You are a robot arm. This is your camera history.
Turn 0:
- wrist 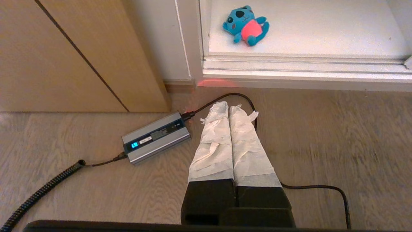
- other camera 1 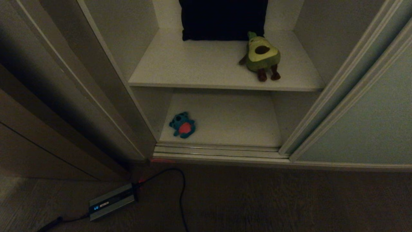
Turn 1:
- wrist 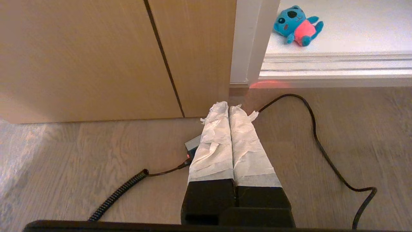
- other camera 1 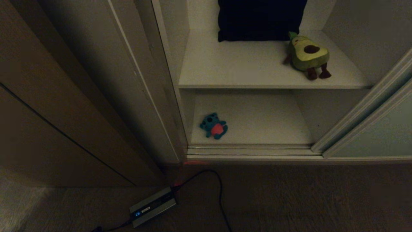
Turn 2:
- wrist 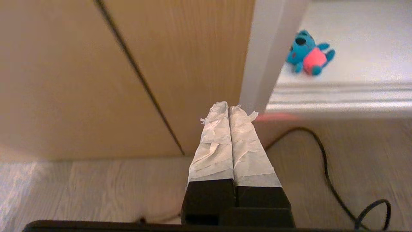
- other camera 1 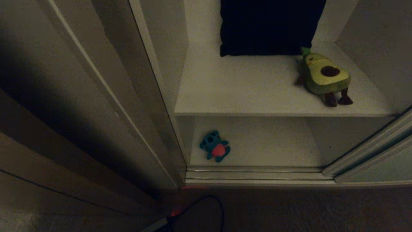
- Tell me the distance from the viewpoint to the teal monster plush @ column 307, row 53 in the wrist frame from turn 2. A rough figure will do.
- 710 mm
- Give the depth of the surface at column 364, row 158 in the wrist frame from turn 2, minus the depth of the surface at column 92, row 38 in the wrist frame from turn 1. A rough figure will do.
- 269 mm
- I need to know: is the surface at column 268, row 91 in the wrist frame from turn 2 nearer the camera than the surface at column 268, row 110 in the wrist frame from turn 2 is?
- Yes
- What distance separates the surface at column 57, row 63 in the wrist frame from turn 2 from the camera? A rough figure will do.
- 282 mm
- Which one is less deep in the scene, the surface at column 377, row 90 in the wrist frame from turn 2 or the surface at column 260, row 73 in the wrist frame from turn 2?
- The surface at column 260, row 73 in the wrist frame from turn 2
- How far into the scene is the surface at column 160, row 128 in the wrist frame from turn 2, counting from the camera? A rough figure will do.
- 499 mm
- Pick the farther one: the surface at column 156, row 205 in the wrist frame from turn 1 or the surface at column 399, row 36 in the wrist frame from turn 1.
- The surface at column 399, row 36 in the wrist frame from turn 1
